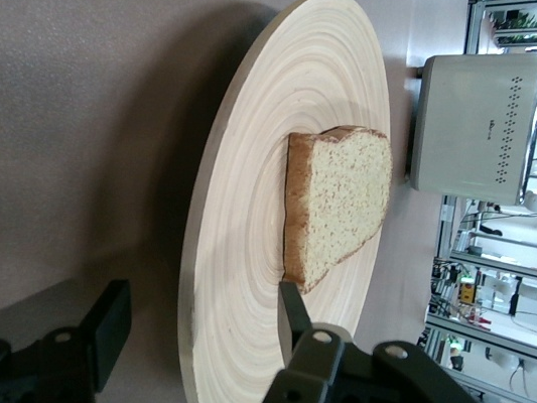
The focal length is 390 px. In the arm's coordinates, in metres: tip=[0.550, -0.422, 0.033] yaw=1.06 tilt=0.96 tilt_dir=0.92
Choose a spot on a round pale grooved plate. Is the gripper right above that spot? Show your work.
Round pale grooved plate: at (310, 76)
Going straight down, the gripper lands at: (202, 313)
Gap right in the picture ≈ 0.134 m
Gap up in the picture ≈ 0.099 m
Picture right, in the arm's axes = (cos(yaw), sin(yaw)) = (cos(1.06), sin(1.06)) = (0.489, 0.872)
Picture up, in the arm's axes = (-sin(yaw), cos(yaw)) = (-0.872, 0.489)
Move = gap right * picture right + gap up * picture up = 0.134 * (0.489, 0.872) + 0.099 * (-0.872, 0.489) = (-0.021, 0.165) m
Goal = tip + move = (0.550, -0.422) + (-0.021, 0.165) = (0.529, -0.257) m
Distance to move = sqrt((-0.021)^2 + 0.165^2) = 0.166 m
Lined up (within 0.02 m)? 0.166 >= 0.02, so no
